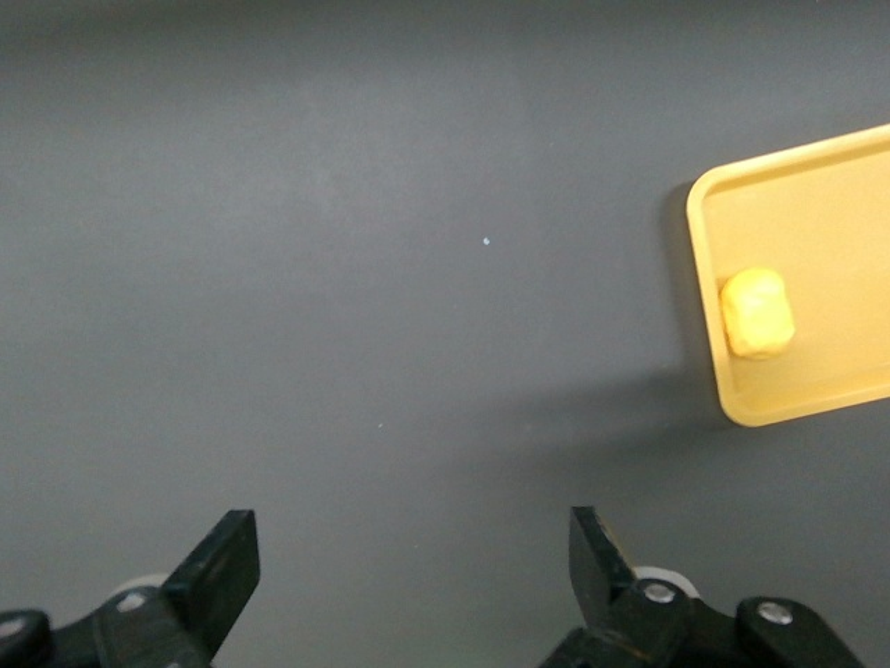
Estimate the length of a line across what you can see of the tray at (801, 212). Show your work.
True span ≈ 26.4 cm
Edges: (784, 150), (830, 409)
Span in pixels = √((830 − 784)² + (409 − 150)²) = 263 px
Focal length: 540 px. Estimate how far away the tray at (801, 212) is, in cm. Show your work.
Depth = focal length × true span ÷ span in pixels = 540 × 26.4 ÷ 263 = 54.2 cm
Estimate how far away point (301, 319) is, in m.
0.570
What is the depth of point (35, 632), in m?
0.096
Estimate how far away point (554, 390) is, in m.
0.575
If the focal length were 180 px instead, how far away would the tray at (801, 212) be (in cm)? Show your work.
Depth = focal length × true span ÷ span in pixels = 180 × 26.4 ÷ 263 = 18.1 cm
